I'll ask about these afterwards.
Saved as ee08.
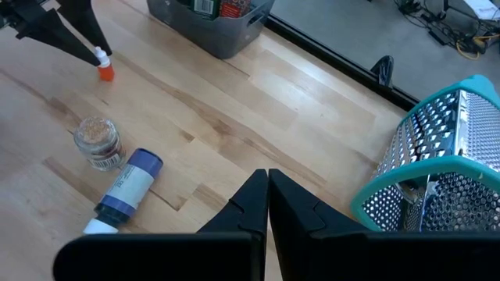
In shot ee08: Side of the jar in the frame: left.
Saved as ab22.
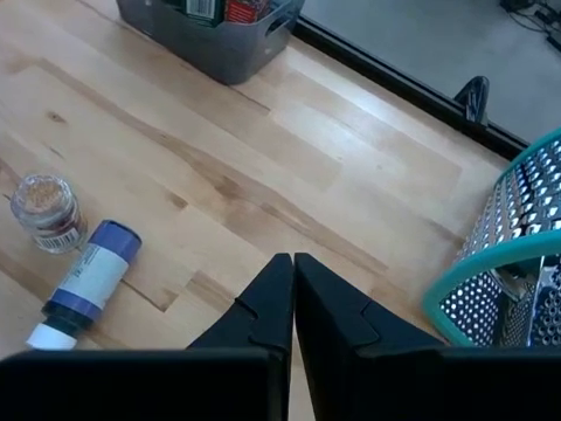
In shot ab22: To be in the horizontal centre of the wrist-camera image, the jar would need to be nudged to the right.
